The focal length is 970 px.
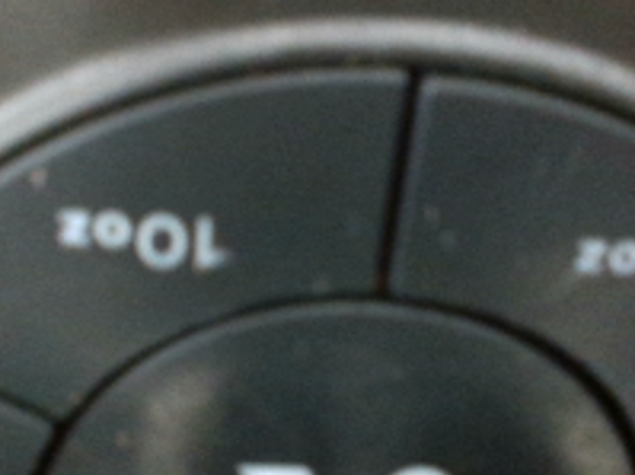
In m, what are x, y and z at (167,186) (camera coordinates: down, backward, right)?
(-0.003, -0.050, -0.008)

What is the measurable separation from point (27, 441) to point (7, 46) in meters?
0.02

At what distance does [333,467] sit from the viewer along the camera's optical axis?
0.195ft

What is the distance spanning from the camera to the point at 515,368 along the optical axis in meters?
0.06

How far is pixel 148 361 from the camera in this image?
0.181ft

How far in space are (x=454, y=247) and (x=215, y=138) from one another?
14 millimetres

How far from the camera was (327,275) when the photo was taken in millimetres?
53

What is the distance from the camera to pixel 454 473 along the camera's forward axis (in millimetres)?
60

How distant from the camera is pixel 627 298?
5.4 cm

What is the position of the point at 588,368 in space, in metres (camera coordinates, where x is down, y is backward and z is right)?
(0.008, -0.057, 0.016)

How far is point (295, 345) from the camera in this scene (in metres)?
0.06

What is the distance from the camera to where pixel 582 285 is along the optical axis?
54 mm

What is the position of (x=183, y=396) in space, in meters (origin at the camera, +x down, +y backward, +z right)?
(0.009, -0.056, -0.008)

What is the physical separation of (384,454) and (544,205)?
0.02 meters

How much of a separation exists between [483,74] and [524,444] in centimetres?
2.4

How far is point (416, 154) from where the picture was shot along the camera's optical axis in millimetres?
50
